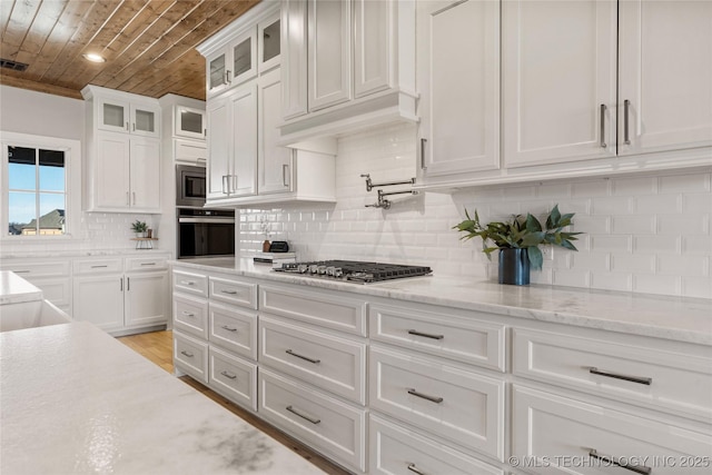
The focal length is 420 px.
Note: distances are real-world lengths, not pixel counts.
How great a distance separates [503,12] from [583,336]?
1.34 meters

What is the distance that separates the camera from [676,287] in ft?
5.23

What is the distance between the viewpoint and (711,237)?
60.2 inches

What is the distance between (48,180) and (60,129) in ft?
1.99

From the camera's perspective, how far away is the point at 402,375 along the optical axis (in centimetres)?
172

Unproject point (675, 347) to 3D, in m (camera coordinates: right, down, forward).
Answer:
(0.83, 0.29, 1.08)

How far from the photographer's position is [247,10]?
3066 millimetres

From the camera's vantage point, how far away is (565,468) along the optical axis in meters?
1.27

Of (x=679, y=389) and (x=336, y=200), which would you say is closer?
(x=679, y=389)

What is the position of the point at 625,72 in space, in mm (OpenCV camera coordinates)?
(938, -572, 1449)

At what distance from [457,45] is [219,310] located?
7.11 ft

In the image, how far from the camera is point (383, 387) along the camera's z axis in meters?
1.79

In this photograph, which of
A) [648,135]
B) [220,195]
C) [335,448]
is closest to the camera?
[648,135]

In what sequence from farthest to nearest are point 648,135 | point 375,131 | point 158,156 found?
1. point 158,156
2. point 375,131
3. point 648,135

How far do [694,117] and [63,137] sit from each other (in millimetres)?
5714

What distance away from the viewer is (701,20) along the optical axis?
1311 mm

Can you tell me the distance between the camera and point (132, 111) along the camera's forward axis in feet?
16.3

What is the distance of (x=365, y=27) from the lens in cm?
216

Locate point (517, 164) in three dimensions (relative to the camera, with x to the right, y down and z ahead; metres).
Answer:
(0.67, -0.30, 1.73)

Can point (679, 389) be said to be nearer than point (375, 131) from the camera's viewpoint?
Yes

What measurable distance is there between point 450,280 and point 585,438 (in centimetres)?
96

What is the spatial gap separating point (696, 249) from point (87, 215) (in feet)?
18.5

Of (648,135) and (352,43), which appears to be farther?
(352,43)
